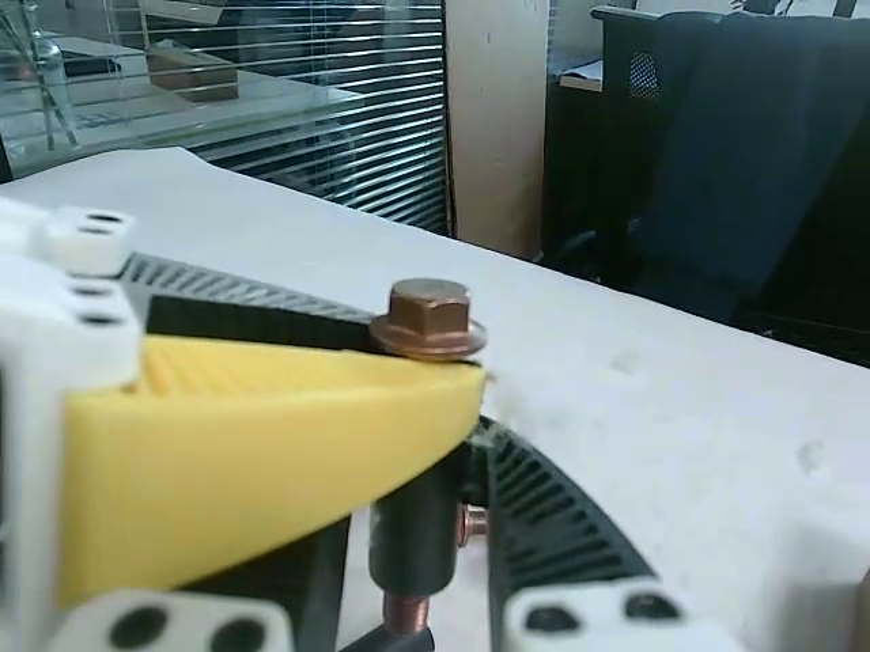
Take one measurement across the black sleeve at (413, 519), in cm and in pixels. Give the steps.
Actual span ≈ 1.8 cm
Edges: (371, 514), (456, 524)
Span in pixels = √((456 - 371)² + (524 - 514)²) = 86 px
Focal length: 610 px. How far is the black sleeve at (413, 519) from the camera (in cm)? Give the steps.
Depth = focal length × actual span / span in pixels = 610 × 1.8 / 86 = 12.8 cm
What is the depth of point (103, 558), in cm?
6.2
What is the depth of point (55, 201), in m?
0.577
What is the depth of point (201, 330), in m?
0.094
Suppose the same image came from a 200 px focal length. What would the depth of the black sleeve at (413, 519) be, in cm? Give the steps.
Depth = focal length × actual span / span in pixels = 200 × 1.8 / 86 = 4.2 cm
